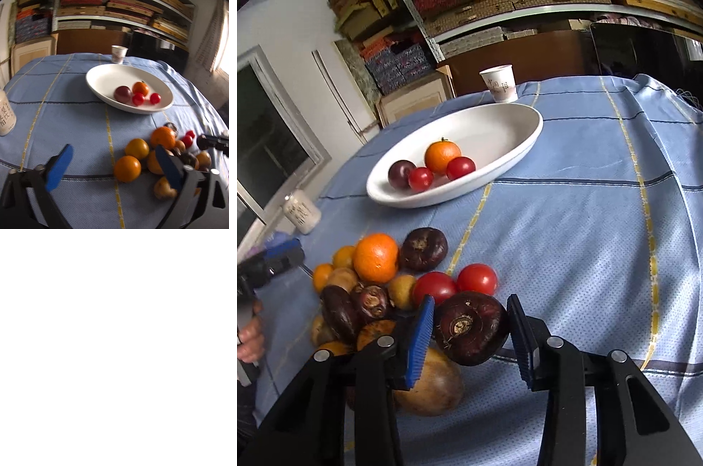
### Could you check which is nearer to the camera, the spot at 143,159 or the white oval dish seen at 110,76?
spot at 143,159

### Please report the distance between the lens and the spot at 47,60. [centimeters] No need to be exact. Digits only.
43

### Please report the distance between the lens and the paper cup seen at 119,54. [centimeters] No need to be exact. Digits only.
45

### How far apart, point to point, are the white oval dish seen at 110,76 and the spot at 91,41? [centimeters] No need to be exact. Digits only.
102

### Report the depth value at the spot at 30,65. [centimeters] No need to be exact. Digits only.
36

